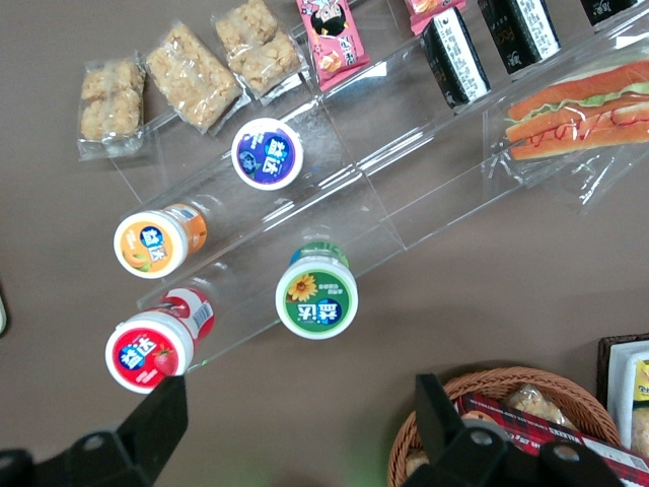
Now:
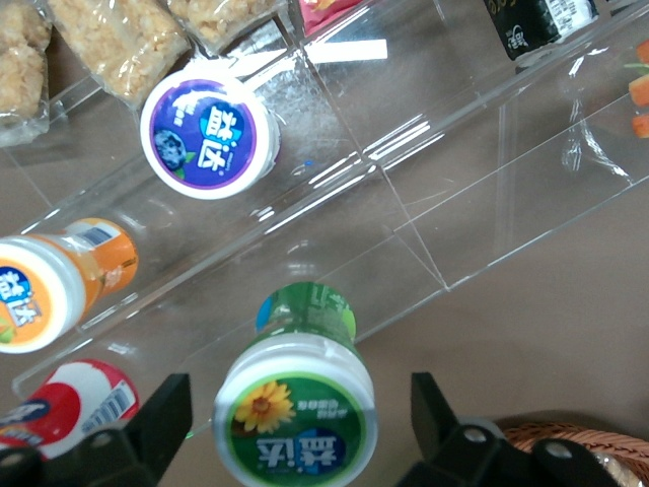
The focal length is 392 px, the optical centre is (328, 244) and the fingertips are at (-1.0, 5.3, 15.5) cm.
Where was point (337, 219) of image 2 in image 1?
[338, 205]
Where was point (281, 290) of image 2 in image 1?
[304, 246]
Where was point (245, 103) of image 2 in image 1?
[289, 136]
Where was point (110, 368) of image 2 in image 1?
[199, 293]
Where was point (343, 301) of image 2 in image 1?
[341, 253]
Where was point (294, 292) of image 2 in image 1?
[314, 244]
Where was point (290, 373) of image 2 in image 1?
[315, 269]
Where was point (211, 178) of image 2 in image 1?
[269, 178]
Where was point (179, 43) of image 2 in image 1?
[237, 90]
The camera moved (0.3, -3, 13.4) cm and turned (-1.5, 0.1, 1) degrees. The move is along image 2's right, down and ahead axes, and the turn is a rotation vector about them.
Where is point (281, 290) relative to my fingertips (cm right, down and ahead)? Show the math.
Same point in image 1: (304, 246)
Lens distortion: small
With the camera's turn undone = (304, 246) rotated by (1.5, -0.1, -1) degrees = (303, 236)
Parallax in y = 236 - 290 = -54 px
Pixels from centre = 236 - 244 = -8 px
Depth = (focal length * move down - pixels from centre * move ahead) / parallax = (392 * (-3) - (-8) * 13.4) / (-54) = (-1176 - (-107.2)) / (-54) = -1068.8 / (-54) = 19.8 cm
Right of the camera = (x - centre x) * depth / focal length = (281 - 328) * 19.8 / 392 = -2.4 cm
Down from the camera = (y - centre y) * depth / focal length = (290 - 244) * 19.8 / 392 = 2.3 cm
Offset = (right, down, depth) - fingertips = (-2.4, 2.3, 19.8) - (-1.0, 5.3, 15.5) = (-1.4, -3.0, 4.3) cm
Between the fingers? no
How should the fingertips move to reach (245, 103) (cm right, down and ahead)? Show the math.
Same point in image 1: (289, 136)
Lens distortion: small
With the camera's turn undone = (289, 136) rotated by (1.5, -0.1, -1) degrees = (286, 126)
Parallax in x = 286 - 245 = 41 px
Pixels from centre = 286 - 328 = -42 px
Depth = (focal length * move right - pixels from centre * move ahead) / parallax = (392 * 0.3 - (-42) * 13.4) / 41 = (117.6 - (-562.8)) / 41 = 680.4 / 41 = 16.6 cm
Right of the camera = (x - centre x) * depth / focal length = (245 - 328) * 16.6 / 392 = -3.5 cm
Down from the camera = (y - centre y) * depth / focal length = (103 - 244) * 16.6 / 392 = -6.0 cm
Offset = (right, down, depth) - fingertips = (-3.5, -6.0, 16.6) - (-1.0, 5.3, 15.5) = (-2.5, -11.3, 1.1) cm
Between the fingers? no
